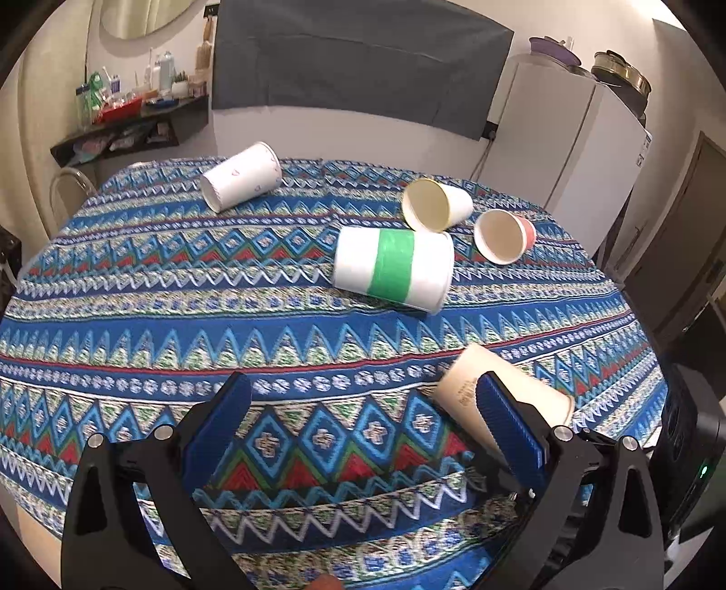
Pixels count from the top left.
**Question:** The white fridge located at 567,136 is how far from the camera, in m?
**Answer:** 0.649

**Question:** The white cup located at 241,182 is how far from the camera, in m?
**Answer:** 0.295

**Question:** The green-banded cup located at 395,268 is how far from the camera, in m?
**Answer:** 0.215

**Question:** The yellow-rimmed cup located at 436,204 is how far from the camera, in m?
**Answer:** 0.329

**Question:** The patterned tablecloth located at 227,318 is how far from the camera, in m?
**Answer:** 0.212

